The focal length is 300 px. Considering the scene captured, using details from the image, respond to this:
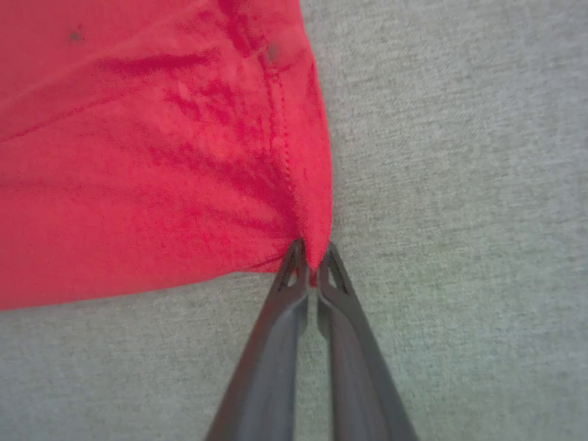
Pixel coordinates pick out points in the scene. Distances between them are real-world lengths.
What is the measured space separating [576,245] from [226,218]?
0.349ft

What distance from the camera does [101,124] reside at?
10.7cm

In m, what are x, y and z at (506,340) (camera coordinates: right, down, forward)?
(0.064, 0.036, 0.089)

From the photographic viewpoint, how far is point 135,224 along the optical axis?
0.353 ft

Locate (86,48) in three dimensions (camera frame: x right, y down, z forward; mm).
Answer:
(-75, -62, 108)

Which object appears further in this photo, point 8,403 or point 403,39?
point 8,403

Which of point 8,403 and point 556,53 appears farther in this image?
point 8,403

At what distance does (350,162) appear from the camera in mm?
94

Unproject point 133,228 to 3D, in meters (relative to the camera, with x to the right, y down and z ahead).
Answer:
(-0.056, 0.003, 0.108)

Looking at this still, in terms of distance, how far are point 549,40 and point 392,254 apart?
77 mm

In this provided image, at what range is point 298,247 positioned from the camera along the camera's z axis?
0.10 meters

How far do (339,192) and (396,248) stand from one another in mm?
25

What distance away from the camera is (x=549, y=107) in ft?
0.27

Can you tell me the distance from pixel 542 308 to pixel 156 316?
0.415ft

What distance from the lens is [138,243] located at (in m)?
0.11

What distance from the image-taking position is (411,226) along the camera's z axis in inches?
3.59

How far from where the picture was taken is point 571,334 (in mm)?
86

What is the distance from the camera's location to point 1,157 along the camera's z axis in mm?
113

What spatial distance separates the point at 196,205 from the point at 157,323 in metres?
0.05

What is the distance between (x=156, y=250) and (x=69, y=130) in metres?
0.06
